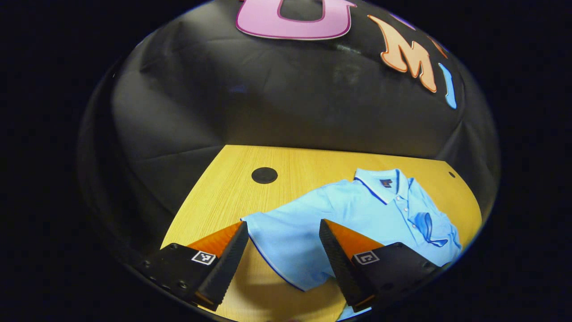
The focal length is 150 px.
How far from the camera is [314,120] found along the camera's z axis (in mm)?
316

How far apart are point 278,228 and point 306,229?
0.04 m

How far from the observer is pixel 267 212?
0.606ft

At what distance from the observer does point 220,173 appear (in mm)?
246

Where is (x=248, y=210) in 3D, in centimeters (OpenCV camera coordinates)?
(-5.3, 7.1, 18.4)

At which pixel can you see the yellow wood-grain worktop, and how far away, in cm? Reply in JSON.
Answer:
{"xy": [232, 188], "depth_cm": 21.8}

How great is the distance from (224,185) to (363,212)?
227 mm

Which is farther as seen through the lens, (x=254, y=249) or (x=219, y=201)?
(x=219, y=201)

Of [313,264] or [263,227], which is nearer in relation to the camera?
[313,264]

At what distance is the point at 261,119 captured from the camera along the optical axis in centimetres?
31.2

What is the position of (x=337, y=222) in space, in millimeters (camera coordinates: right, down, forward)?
(72, 91, 178)

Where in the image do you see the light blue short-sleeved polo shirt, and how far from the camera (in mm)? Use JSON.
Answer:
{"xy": [357, 210], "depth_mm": 189}

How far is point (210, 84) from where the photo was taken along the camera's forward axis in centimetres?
24.5

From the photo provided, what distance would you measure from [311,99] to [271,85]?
94 mm

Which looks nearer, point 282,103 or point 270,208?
point 270,208

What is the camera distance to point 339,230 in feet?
0.38

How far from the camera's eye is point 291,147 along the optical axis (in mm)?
357

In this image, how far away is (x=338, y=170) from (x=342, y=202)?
0.317 ft

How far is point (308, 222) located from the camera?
0.18 metres
